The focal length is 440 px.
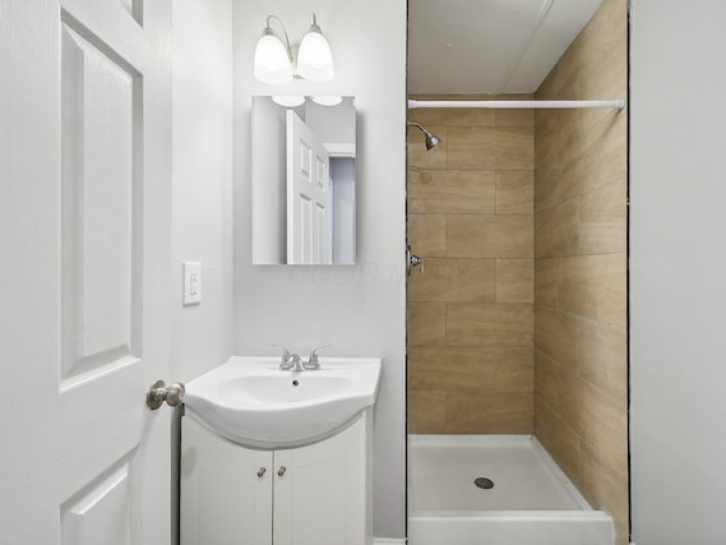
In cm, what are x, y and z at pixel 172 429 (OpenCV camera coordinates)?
(-58, 48, 134)

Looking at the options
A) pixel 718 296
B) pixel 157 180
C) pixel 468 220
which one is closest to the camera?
pixel 157 180

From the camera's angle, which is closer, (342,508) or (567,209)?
(342,508)

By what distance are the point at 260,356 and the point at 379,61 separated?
1.25 m

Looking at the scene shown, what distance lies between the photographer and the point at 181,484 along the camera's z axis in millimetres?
1295

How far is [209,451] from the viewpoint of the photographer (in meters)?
1.27

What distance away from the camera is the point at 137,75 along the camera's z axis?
31.3 inches

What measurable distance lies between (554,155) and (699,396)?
1.53m

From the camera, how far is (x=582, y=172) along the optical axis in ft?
6.72

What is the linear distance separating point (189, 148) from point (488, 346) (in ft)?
6.88

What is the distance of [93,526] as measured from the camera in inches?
27.2

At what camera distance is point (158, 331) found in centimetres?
87

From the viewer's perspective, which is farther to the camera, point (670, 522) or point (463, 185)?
point (463, 185)

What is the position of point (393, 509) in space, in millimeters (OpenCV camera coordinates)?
(118, 908, 1673)

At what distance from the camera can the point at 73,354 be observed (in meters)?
0.65

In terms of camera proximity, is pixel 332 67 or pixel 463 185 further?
pixel 463 185

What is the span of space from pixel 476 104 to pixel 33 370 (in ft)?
5.71

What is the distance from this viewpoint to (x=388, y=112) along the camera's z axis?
1709 mm

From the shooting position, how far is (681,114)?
131cm

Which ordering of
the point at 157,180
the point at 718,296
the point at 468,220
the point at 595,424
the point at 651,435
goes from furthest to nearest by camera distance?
the point at 468,220
the point at 595,424
the point at 651,435
the point at 718,296
the point at 157,180

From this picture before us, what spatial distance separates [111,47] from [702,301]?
5.06ft

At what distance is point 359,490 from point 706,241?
1217mm

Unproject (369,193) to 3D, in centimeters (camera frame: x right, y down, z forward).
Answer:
(3, -31, 172)
